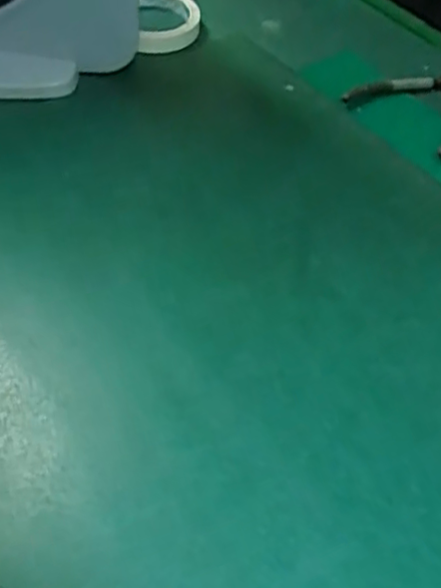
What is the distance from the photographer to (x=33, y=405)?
1.174 feet

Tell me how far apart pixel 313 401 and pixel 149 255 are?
155mm

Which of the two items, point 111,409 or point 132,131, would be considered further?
point 132,131

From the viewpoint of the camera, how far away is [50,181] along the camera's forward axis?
481 mm

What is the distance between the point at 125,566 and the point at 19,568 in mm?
54

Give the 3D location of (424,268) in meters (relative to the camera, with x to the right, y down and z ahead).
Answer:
(0.151, -0.018, 0.450)

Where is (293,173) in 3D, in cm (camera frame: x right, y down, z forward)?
(5.8, -9.5, 48.8)

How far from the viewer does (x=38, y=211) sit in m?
0.465

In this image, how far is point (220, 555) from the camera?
0.314 m

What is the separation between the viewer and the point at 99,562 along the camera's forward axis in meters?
0.309

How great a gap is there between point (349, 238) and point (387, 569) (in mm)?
238

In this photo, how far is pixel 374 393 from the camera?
1.233ft

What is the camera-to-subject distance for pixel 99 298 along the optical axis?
0.408 m

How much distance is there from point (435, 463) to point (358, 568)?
7.8cm

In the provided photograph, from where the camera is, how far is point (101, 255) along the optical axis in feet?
1.420

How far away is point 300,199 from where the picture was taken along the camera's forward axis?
0.475 meters

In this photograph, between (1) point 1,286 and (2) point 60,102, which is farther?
(2) point 60,102

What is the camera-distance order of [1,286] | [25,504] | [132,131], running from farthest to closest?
[132,131] > [1,286] > [25,504]

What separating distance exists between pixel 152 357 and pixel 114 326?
0.034 metres

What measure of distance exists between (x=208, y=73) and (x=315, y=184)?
0.180 meters

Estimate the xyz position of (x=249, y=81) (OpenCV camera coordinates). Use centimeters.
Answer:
(2.7, -19.7, 57.8)

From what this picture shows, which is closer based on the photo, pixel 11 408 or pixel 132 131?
pixel 11 408

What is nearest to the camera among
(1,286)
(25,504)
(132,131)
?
(25,504)
